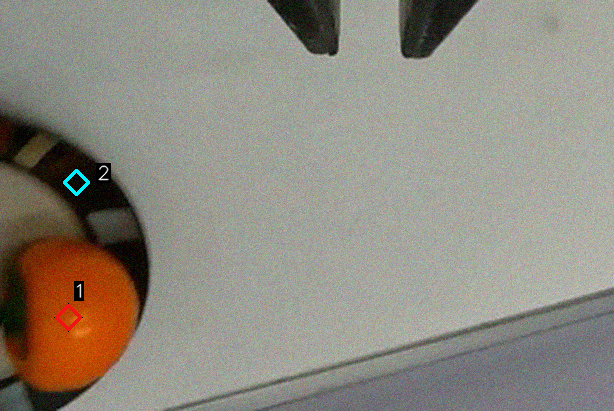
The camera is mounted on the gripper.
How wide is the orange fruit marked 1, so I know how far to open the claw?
0.068 m
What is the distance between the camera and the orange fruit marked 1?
0.388 m
